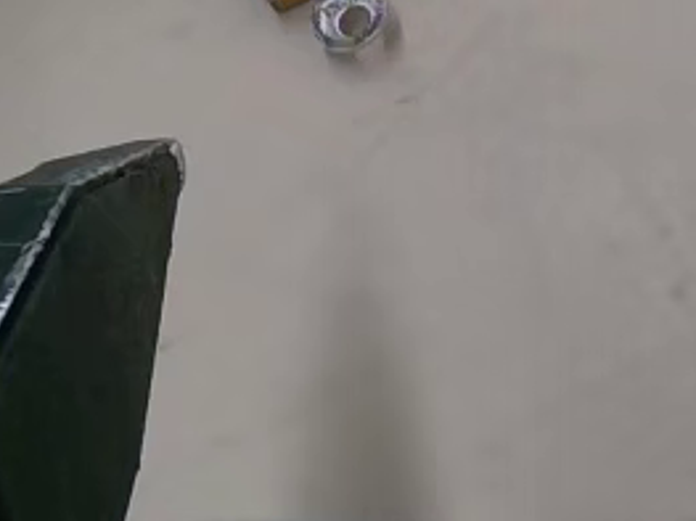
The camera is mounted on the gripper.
What's the camera's distance to the key at (350, 19)?
A) 64.4 centimeters B) 17.8 centimeters C) 122.3 centimeters D) 33.9 centimeters
B
Depth estimate for the surface at (453, 329), please.
A) 15.5 centimeters B) 7.6 centimeters C) 10.8 centimeters D) 22.2 centimeters
A
Is the surface at (504, 284) at less than 20 centimeters from the camera?
A) No B) Yes
B
what is distance of the surface at (686, 96) to the camera
A) 16.0 centimeters B) 7.6 centimeters
A
Find the depth of the surface at (459, 152).
A) 8.1 centimeters B) 16.7 centimeters C) 11.7 centimeters D) 23.8 centimeters
B
In three-dimensional space, how far apart are the key at (350, 19) and the surface at (366, 485)?
A) 34.9 centimeters B) 73.7 centimeters C) 7.8 centimeters D) 16.5 centimeters
C
Work out how far the surface at (366, 485) is from the camera's viewpoint.
A) 21.8 centimeters B) 6.9 centimeters C) 10.1 centimeters D) 14.8 centimeters
D
Please determine how far apart the surface at (686, 96) and the surface at (459, 152) are.
A) 10.4 centimeters B) 5.2 centimeters C) 7.4 centimeters D) 3.7 centimeters
D
